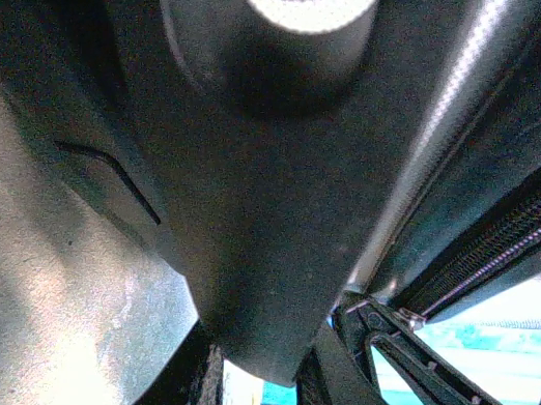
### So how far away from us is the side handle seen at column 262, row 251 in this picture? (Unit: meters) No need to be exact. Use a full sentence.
The estimated depth of the side handle seen at column 262, row 251 from the camera is 0.05 meters.

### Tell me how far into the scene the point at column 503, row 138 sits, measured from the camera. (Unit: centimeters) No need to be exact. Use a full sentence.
Along the camera's viewing axis, the point at column 503, row 138 is 7 centimeters out.

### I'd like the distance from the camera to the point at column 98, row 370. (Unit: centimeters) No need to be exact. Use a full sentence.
The point at column 98, row 370 sits 11 centimeters from the camera.

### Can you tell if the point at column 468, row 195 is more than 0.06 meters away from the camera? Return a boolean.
True

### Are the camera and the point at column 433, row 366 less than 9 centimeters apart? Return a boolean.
False

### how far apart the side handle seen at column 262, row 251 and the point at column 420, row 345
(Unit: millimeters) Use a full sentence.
The distance separating the side handle seen at column 262, row 251 and the point at column 420, row 345 is roughly 114 millimeters.

